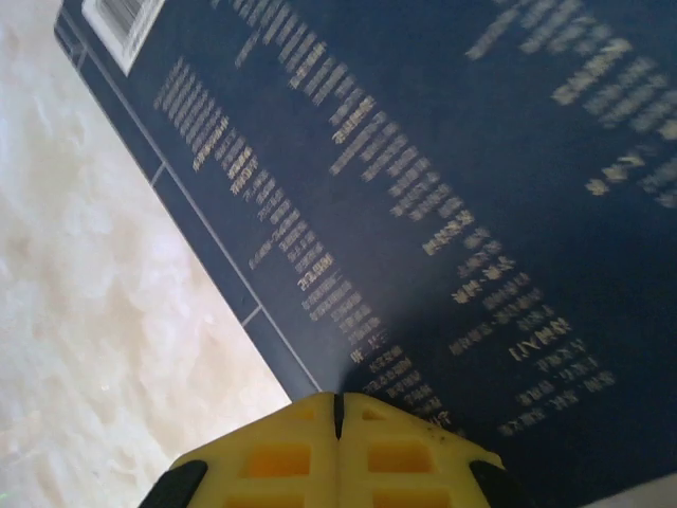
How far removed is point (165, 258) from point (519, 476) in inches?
4.46

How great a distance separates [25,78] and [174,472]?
0.175 m

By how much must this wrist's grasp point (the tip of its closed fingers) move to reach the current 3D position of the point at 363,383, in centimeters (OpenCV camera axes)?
(0.5, -0.6, 0.3)

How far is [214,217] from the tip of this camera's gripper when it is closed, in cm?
5.9

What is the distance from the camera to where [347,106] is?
8.8 cm

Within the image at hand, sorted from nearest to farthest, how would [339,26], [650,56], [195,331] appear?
[650,56], [339,26], [195,331]

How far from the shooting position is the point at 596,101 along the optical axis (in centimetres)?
6.8

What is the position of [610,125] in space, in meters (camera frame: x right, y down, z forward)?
(0.045, -0.022, 0.068)

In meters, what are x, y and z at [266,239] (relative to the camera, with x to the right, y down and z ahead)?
(-0.018, -0.005, 0.102)

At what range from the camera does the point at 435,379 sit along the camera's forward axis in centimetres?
8.8

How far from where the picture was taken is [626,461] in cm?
7.4

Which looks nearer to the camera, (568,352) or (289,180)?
(568,352)

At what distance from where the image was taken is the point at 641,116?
0.215 feet

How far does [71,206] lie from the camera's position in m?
0.156

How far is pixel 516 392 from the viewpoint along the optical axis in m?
0.080

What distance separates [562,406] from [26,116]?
0.207 m

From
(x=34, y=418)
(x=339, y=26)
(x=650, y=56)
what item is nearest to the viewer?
(x=650, y=56)

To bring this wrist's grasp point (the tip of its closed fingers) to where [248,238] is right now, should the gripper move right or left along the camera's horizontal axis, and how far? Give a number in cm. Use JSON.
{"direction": "left", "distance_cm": 2.3}

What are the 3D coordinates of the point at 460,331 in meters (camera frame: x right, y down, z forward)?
(0.025, 0.015, 0.084)

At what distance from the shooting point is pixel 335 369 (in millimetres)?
99

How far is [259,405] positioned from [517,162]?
0.092m

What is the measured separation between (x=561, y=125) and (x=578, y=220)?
1.7cm

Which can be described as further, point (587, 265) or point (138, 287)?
point (138, 287)

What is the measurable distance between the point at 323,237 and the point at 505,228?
1.54 inches

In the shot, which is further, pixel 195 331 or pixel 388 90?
pixel 195 331

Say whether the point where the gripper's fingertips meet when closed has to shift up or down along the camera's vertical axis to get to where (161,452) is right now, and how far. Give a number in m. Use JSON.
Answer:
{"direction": "down", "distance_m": 0.033}

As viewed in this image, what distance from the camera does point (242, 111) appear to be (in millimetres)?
100
